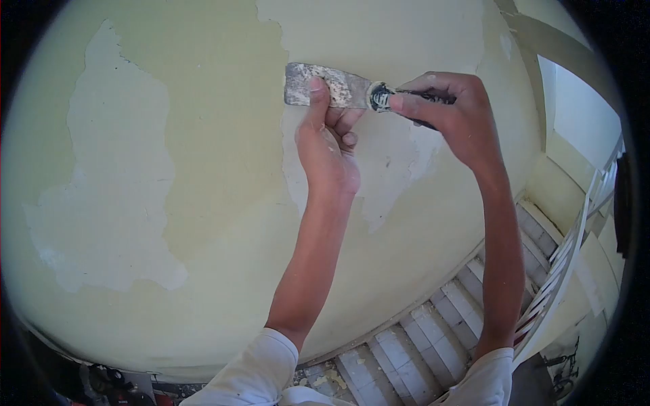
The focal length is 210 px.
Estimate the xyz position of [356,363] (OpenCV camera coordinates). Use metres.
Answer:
(0.379, 1.399, 1.412)

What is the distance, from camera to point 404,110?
0.503ft

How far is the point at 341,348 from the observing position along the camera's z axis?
4.744 ft

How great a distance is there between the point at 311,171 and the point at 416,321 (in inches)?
73.06

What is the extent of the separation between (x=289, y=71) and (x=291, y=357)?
1.168 feet

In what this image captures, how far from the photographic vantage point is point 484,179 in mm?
131

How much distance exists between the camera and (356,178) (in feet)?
0.696

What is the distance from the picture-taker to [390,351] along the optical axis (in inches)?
54.44

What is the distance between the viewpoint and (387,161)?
0.330m

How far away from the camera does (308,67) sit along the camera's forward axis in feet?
0.584

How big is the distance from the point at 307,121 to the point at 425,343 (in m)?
1.944

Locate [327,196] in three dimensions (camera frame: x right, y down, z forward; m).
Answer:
(0.013, -0.008, 0.199)

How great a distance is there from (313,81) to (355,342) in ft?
6.096

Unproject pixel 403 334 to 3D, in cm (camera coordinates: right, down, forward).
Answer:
(82.3, 118.6, 150.6)

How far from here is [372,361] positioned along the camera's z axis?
143.3 cm

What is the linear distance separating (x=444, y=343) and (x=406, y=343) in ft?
1.213

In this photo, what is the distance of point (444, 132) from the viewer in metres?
0.130
